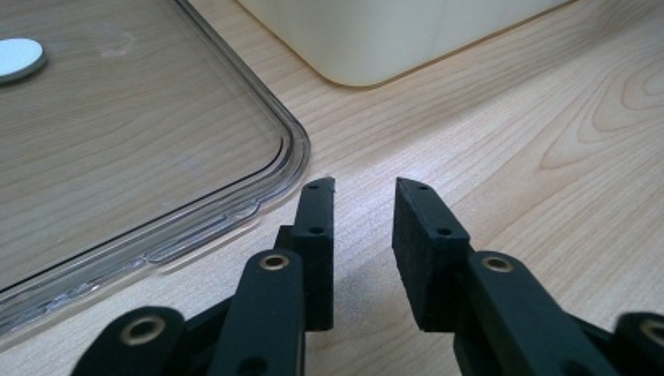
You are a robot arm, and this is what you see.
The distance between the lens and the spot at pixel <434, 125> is 170mm.
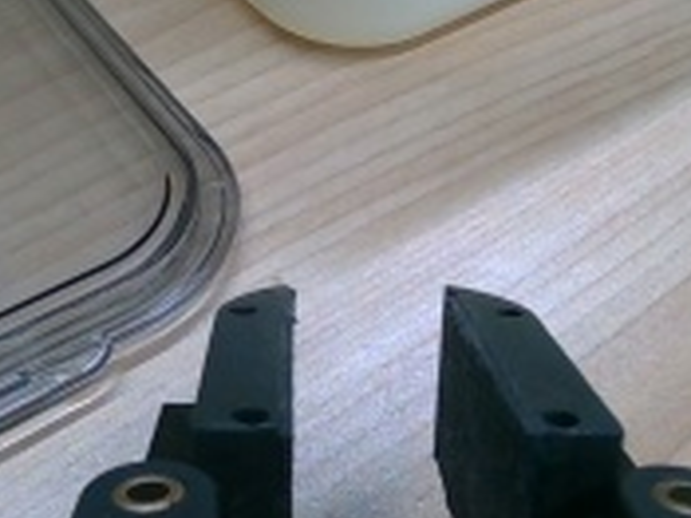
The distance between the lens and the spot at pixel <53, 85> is 170mm.
